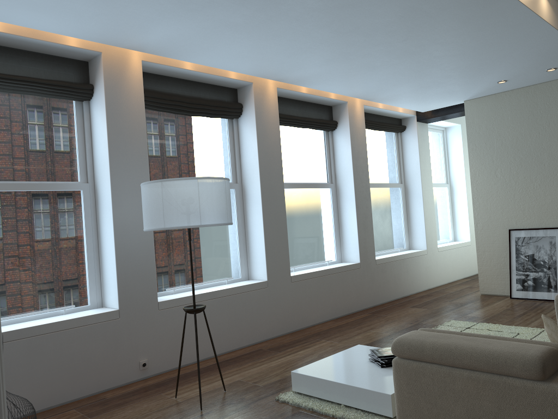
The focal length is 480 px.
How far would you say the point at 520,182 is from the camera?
6947 mm

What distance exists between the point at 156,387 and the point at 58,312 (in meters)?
1.09

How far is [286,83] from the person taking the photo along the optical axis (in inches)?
240

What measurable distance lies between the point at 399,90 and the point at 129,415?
512cm

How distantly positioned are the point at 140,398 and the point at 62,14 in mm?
3040

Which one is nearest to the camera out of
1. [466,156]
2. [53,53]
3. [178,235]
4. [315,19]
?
[315,19]

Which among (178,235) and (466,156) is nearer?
(178,235)

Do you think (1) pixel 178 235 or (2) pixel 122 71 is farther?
(1) pixel 178 235

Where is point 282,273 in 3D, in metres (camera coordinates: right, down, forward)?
(0.04, 0.76, 5.81)

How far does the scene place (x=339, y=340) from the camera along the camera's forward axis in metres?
5.33

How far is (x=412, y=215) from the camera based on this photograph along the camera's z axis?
8.49m

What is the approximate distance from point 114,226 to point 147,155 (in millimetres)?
767

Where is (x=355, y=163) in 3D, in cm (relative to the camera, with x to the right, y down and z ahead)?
(110, -67, 701)

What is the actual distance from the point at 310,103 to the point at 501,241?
11.4 ft

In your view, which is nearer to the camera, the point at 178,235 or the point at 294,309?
the point at 178,235

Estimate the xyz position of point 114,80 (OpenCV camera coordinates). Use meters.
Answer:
(-1.51, -1.19, 4.45)

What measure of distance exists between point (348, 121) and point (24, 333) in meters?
4.93

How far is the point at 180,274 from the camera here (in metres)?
5.20

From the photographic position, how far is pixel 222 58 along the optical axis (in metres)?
4.77

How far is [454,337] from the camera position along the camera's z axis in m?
2.49

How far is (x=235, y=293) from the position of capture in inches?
208

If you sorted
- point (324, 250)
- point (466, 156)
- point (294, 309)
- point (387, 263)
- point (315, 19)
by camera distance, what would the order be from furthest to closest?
point (466, 156) → point (387, 263) → point (324, 250) → point (294, 309) → point (315, 19)

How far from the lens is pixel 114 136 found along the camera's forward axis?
4407mm
